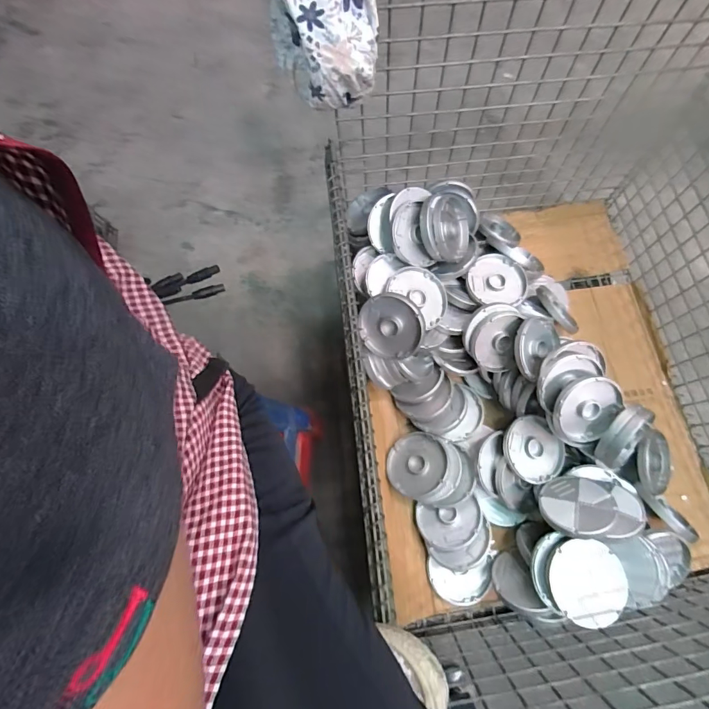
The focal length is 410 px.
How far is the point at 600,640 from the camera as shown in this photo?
667 millimetres

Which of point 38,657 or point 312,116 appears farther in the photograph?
point 312,116

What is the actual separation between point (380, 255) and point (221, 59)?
1.28 meters

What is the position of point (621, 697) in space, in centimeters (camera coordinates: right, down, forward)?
(33.9, 43.0, 51.6)

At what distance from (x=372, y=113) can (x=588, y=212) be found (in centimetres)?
74.6

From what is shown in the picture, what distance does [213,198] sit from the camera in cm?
136.5

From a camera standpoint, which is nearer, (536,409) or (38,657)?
(38,657)

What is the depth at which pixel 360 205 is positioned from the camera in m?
0.99

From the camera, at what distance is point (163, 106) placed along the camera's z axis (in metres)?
1.54

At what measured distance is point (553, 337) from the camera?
0.88 m

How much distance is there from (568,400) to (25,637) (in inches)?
32.62

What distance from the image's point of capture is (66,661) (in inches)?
3.62

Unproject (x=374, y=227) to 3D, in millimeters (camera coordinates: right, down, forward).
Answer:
(48, -284, 880)

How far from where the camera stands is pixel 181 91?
1549mm

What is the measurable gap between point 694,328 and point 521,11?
0.77 meters

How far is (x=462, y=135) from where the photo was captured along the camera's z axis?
824 mm

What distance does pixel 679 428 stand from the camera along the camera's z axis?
3.074 ft

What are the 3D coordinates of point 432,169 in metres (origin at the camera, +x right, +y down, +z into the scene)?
(0.186, -0.436, 0.910)

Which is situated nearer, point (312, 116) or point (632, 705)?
point (632, 705)

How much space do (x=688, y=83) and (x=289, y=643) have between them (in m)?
1.15

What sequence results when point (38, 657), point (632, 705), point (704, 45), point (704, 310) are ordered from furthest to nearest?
point (704, 310), point (704, 45), point (632, 705), point (38, 657)

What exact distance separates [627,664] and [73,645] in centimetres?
77.1

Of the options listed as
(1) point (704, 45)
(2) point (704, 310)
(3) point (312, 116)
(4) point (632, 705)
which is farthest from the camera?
(3) point (312, 116)
